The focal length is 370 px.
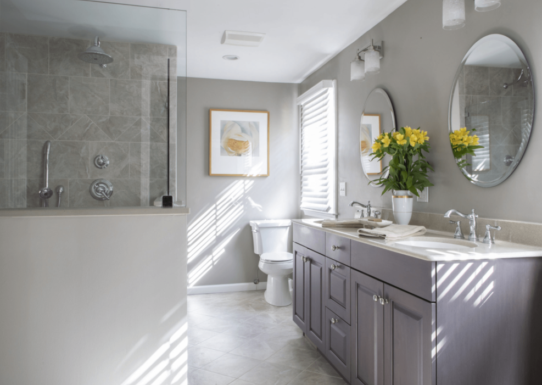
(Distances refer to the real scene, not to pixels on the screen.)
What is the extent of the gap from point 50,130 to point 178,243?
0.83 m

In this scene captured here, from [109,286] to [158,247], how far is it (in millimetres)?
282

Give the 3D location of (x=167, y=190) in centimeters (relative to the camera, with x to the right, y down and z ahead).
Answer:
(-54, -1, 188)

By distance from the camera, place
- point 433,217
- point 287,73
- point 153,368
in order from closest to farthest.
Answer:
point 153,368
point 433,217
point 287,73

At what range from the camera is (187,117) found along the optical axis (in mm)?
4024

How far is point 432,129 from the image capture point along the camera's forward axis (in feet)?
6.96

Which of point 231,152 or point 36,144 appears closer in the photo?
point 36,144

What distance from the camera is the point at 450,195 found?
78.6 inches

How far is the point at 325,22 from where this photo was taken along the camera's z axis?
266 cm

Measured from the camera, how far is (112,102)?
1.84 meters

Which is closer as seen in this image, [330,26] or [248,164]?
[330,26]

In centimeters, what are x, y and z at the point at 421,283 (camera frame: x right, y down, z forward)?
(58, 35, 141)

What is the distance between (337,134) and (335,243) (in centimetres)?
144

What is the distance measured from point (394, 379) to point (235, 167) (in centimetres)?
290

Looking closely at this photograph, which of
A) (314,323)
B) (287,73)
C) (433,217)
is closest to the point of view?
(433,217)

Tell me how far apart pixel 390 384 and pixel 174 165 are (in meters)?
1.46

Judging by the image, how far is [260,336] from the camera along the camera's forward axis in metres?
2.89

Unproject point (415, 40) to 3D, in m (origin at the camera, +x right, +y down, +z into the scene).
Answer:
(0.89, -0.93, 2.25)

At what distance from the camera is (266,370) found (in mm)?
2362

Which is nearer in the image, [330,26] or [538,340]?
[538,340]

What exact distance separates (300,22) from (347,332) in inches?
83.8

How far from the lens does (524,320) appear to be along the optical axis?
4.64 feet

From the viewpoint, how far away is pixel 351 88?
10.1 feet
